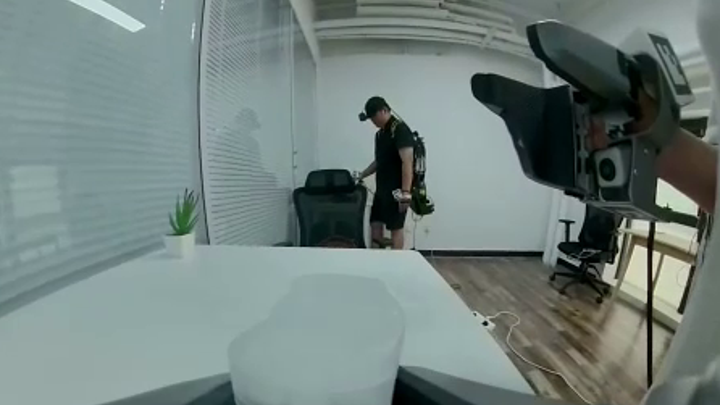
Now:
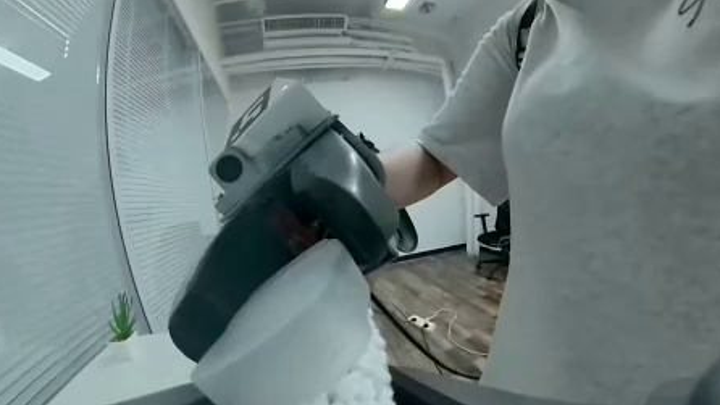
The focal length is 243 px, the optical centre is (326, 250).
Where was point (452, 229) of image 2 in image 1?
[531, 233]
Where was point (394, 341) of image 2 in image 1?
hidden
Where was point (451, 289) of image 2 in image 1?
[518, 294]
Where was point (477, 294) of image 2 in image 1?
[545, 305]
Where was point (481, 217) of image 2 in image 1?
[566, 223]
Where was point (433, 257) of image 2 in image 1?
[505, 259]
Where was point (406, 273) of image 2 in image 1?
[473, 269]
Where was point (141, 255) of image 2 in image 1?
[215, 178]
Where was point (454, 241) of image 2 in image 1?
[531, 246]
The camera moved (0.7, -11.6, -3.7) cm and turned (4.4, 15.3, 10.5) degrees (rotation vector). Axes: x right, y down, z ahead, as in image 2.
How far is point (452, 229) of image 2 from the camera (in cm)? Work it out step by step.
Same point in image 1: (531, 233)
Lens distortion: too large to triangulate
Depth by eye: about 347.6 cm
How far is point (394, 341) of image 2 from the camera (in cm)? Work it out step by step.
Same point in image 1: hidden, so can't triangulate
Depth by eye: about 168.8 cm
